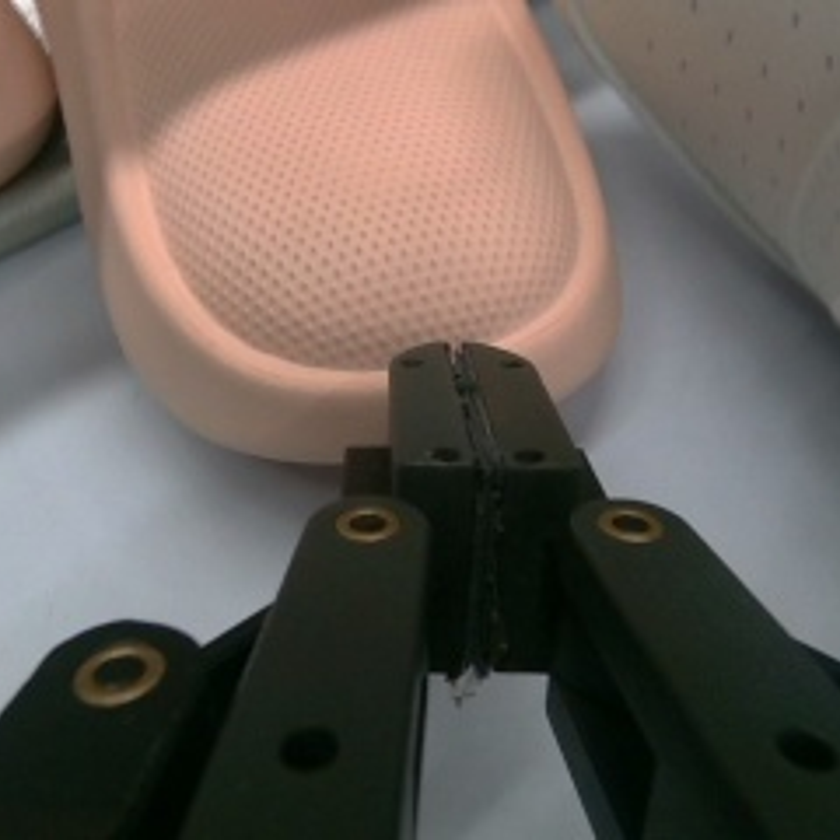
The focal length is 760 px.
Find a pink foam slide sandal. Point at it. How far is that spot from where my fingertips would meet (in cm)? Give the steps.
Where the fingertips would meet: pixel (475, 463), depth ≈ 11.2 cm
Pink foam slide sandal: pixel (341, 211), depth ≈ 12.3 cm
Forward = object depth - fingertip depth = 12.3 - 11.2 = 1.1 cm
Right of the fingertips ≈ -2.1 cm
Down from the fingertips ≈ -4.0 cm
Total distance = sqrt(forward^2 + right^2 + down^2) = sqrt(1.1^2 + (-2.1)^2 + (-4.0)^2) = 4.6 cm
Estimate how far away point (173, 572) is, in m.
0.124
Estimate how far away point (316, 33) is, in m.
0.139
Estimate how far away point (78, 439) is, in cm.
13.6
